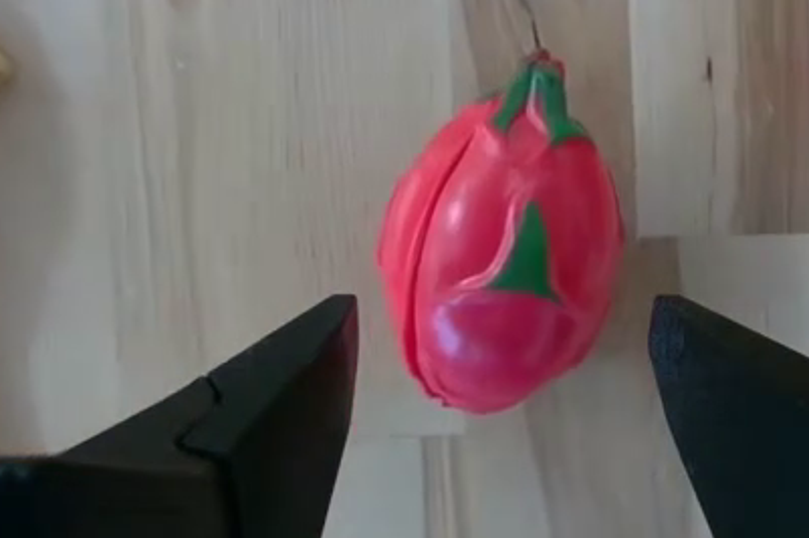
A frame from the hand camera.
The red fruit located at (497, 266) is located 1.1 centimeters from the end effector's fingertips.
